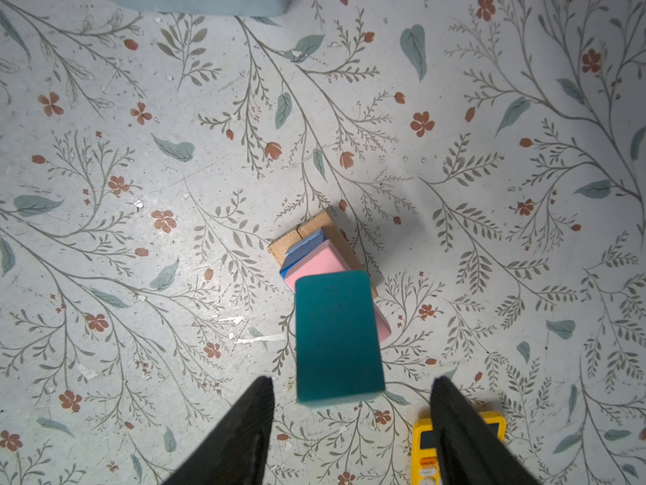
In a y-up frame laid over the photo, is the y component of the offset vector from the yellow calculator at pixel (422,445) toward the teal block at pixel (336,354) positive or negative? Answer: Positive
A time-of-flight sensor at the camera times light round trips. Which gives the longer round trip: the pink block at pixel (323,261) or the teal block at pixel (336,354)? Answer: The pink block
Scanning the photo from the right edge inward, does the pink block at pixel (323,261) show up earlier than the yellow calculator at pixel (422,445)? Answer: No
If the camera fired its flash, would the teal block at pixel (336,354) catch less of that light than the pink block at pixel (323,261)? Answer: No
Moving a pointer leftward across the image, is the yellow calculator at pixel (422,445) reached after the pink block at pixel (323,261)? Answer: No
